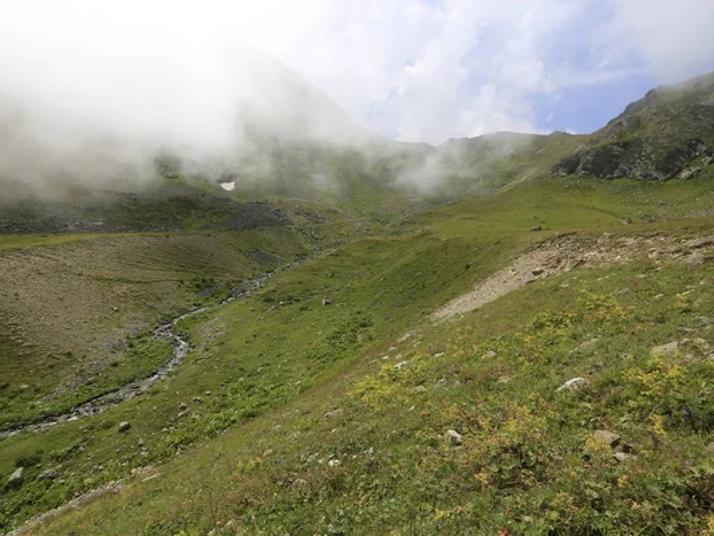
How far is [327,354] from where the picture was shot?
3780cm

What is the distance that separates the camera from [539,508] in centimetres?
824

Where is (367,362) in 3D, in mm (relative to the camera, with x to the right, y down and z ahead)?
(745, 7037, 27993)

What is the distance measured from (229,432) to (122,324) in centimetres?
4030

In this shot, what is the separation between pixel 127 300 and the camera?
207 feet

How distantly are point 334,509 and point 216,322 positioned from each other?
54136mm

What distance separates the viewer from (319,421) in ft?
60.5

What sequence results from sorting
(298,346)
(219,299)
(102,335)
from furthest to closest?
(219,299) > (102,335) > (298,346)

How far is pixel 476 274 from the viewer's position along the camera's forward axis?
42.6 metres

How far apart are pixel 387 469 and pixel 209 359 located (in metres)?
38.1

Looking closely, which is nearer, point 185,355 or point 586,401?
point 586,401

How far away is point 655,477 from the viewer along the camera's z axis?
25.2ft

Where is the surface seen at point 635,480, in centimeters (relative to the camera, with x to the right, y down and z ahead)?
(560, 430, 787)

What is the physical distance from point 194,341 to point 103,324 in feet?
46.3

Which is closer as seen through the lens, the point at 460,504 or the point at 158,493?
the point at 460,504

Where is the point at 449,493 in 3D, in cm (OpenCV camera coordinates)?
(236, 582, 981)

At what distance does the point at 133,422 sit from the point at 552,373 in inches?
1292

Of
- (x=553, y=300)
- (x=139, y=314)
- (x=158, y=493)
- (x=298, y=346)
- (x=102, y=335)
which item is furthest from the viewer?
(x=139, y=314)

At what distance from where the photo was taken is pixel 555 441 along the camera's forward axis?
1013 cm

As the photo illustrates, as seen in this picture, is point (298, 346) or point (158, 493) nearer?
point (158, 493)

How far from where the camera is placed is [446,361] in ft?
64.3

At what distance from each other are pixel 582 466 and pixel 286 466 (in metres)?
10.3

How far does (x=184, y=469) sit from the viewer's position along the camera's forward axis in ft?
69.0
